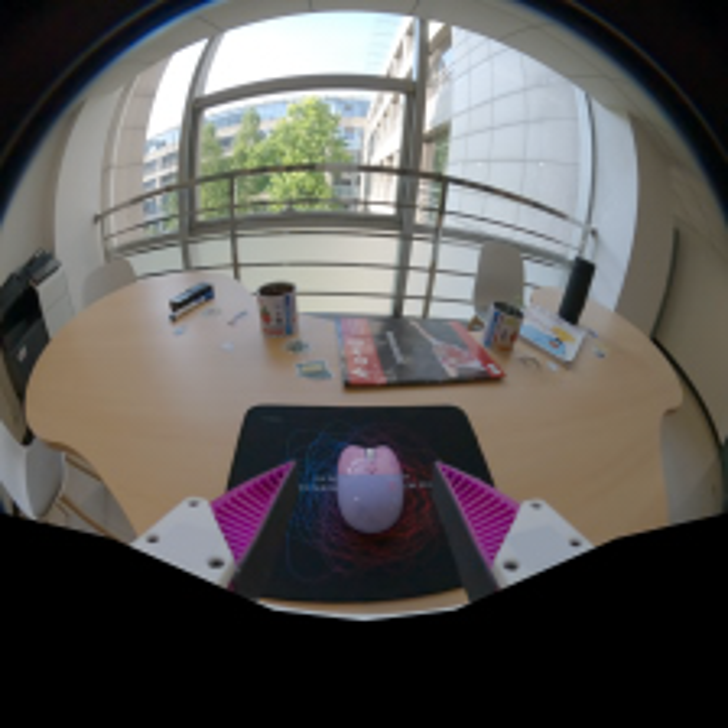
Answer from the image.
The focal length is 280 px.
how far away is the spot at [342, 424] from the camera in this shot
It's about 35.0 cm away.
how far away is the spot at [537, 375] from the camera in this shot
It's about 47.3 cm away.
how far away is the spot at [183, 255] from the camera in this shot
It's about 160.5 cm away.
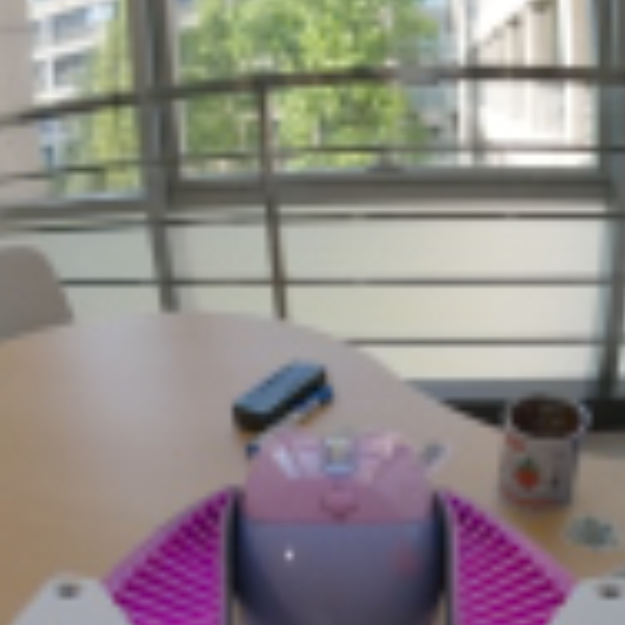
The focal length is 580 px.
how far away is the spot at [541, 23] from the camera in this shot
It's about 149.5 cm away.
how far away is the spot at [375, 295] from the camera in this shot
It's about 184.9 cm away.
how far away is the spot at [455, 116] from the camera in this shot
It's about 162.9 cm away.
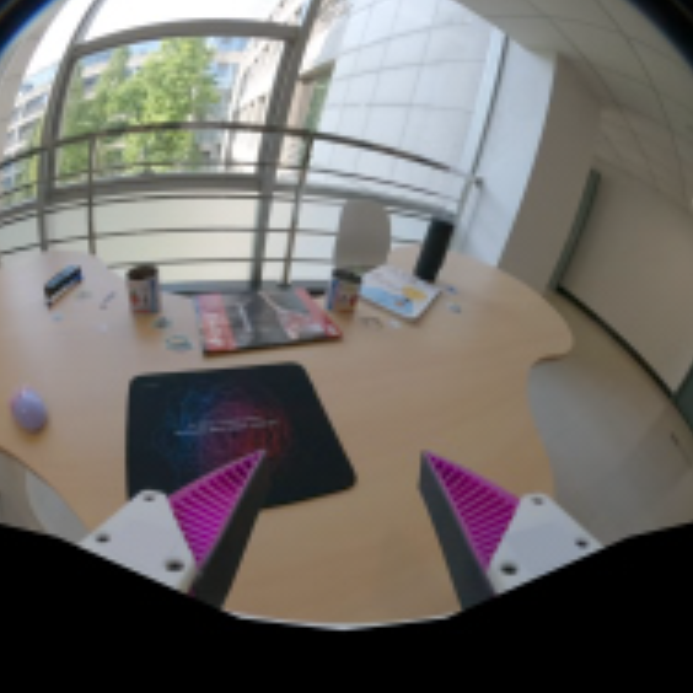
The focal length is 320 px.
how far away is the spot at [573, 322] from the camera in this shot
It's about 353.6 cm away.
how far away is the spot at [580, 422] from the camera in this shot
It's about 188.8 cm away.
how far away is the spot at [503, 123] from the camera in this shot
It's about 180.5 cm away.
